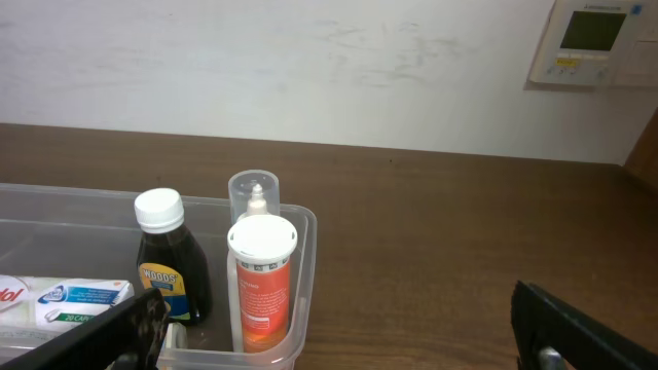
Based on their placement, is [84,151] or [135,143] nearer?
[84,151]

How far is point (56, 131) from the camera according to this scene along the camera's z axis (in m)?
0.609

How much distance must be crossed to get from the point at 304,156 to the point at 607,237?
0.442 metres

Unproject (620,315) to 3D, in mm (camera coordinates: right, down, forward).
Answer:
(282, 126, 317)

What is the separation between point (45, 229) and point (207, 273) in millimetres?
137

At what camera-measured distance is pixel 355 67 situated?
1.850 feet

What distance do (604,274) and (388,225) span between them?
0.239 metres

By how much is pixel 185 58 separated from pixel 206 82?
1.96 inches

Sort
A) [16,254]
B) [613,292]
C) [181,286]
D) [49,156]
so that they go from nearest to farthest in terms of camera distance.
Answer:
[181,286], [16,254], [613,292], [49,156]

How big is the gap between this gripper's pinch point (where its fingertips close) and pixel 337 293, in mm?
235

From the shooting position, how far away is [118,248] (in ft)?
0.914

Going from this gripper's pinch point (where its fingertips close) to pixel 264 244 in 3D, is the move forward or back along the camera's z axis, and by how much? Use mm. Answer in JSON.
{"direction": "forward", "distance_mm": 67}

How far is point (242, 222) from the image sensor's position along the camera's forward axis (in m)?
0.173

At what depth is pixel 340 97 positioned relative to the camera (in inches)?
23.18

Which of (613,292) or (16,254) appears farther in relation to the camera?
(613,292)

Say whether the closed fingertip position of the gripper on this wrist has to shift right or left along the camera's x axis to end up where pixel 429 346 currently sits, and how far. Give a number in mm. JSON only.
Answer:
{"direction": "right", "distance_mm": 86}

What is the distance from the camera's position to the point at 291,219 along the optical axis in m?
0.252

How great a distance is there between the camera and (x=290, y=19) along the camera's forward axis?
20.85 inches

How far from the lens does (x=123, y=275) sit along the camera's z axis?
29.4 centimetres

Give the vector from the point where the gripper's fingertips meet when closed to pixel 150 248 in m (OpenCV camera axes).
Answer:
(-0.123, 0.011, 0.139)

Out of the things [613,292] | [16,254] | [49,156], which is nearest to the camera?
[16,254]

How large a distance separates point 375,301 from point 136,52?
55.1cm

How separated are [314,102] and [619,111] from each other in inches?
21.45

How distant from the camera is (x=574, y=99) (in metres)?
0.581

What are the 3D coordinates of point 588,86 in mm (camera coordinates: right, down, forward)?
(454, -168, 570)

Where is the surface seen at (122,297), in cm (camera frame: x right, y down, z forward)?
(-15.7, 8.8, 25.5)
